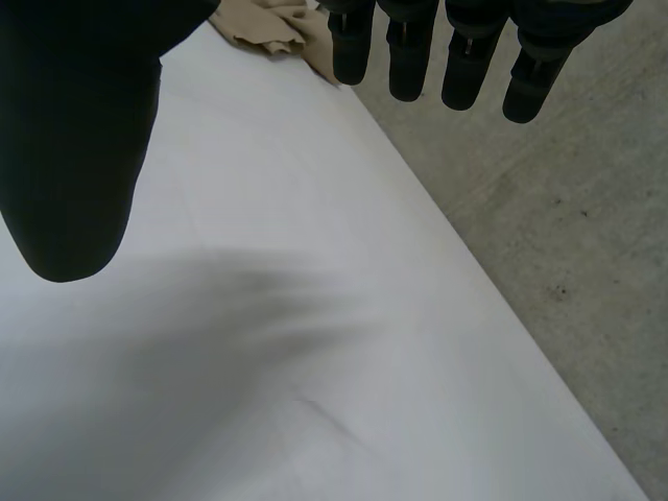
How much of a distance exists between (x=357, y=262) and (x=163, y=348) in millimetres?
207

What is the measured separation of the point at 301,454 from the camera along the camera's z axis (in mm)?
201

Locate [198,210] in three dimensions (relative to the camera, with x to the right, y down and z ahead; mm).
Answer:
(-84, -24, 264)

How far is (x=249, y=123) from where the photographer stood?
0.393m

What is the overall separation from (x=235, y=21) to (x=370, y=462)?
0.514 m

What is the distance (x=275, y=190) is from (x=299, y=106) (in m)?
0.230

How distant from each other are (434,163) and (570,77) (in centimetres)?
24.1

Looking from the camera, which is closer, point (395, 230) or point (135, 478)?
point (135, 478)

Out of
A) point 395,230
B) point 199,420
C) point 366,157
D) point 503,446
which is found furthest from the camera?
point 366,157

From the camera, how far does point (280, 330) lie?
24.5 cm

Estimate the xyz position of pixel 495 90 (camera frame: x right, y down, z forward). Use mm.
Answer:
(276, -263, 686)

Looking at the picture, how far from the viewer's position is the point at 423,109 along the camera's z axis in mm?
765

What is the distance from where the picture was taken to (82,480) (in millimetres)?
137

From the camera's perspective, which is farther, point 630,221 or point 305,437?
point 630,221

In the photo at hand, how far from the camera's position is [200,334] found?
0.676 feet

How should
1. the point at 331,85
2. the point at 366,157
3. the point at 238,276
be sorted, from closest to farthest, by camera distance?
1. the point at 238,276
2. the point at 366,157
3. the point at 331,85

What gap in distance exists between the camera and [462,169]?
712 millimetres

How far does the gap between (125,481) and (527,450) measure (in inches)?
13.73

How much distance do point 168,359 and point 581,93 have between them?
0.677 metres

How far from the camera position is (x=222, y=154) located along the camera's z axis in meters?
0.324

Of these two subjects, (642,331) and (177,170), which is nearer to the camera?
(177,170)

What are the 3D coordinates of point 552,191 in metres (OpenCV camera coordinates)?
(0.340, -0.085, 0.625)

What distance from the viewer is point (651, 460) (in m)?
0.535
